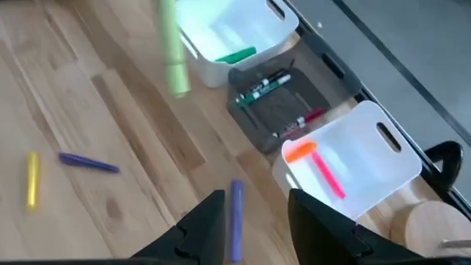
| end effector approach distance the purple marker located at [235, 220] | 25.8 centimeters |
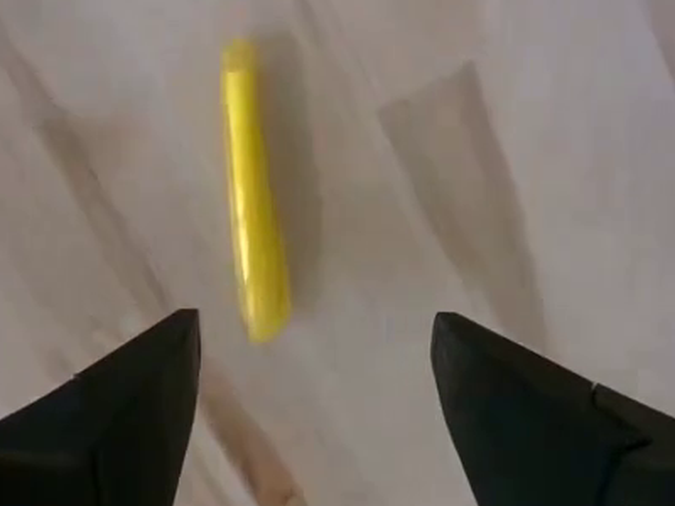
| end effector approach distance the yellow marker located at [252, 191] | 6.4 centimeters |
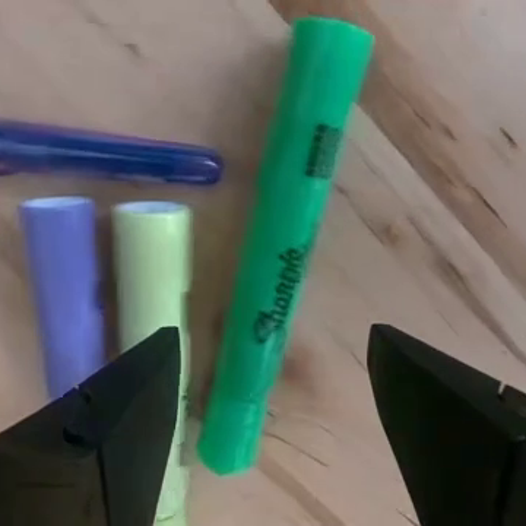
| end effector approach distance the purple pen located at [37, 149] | 2.3 centimeters |
